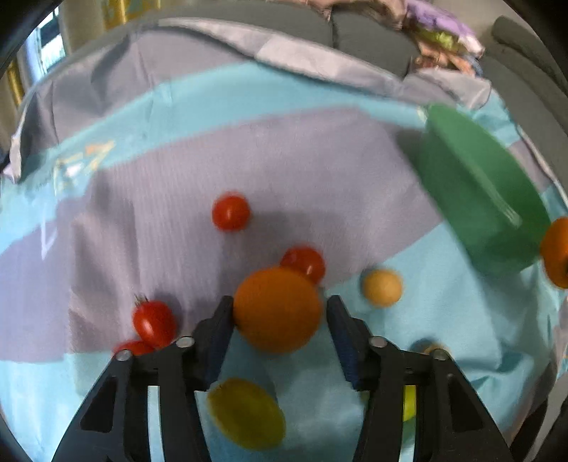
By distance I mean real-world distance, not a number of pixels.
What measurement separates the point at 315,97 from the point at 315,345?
1.086 ft

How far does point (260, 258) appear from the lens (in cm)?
14.9

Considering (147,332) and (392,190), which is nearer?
(147,332)

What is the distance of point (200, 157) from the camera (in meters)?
0.173

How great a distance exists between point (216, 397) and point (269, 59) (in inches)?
17.52

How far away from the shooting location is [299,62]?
0.290 m

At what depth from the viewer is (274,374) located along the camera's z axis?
0.366 feet

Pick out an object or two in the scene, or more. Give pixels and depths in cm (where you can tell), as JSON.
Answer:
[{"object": "yellow fruit", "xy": [246, 412], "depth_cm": 7.5}, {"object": "held orange", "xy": [557, 252]}, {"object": "small orange", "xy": [277, 309], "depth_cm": 9.7}, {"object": "tan round fruit", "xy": [382, 287], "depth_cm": 12.3}]

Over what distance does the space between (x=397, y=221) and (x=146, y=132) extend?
31.1 centimetres

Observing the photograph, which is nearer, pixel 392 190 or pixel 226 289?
pixel 226 289

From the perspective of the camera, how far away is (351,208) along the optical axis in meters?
0.164

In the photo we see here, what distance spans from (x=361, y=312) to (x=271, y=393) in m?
0.076

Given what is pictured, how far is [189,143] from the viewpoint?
0.567ft

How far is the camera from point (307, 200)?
6.71 inches

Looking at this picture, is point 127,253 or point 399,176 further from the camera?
point 399,176

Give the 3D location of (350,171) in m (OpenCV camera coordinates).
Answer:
(0.059, -0.063, 0.177)

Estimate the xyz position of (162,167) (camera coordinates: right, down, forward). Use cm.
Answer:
(-10.7, -6.8, 16.6)

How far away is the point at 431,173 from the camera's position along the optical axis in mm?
146
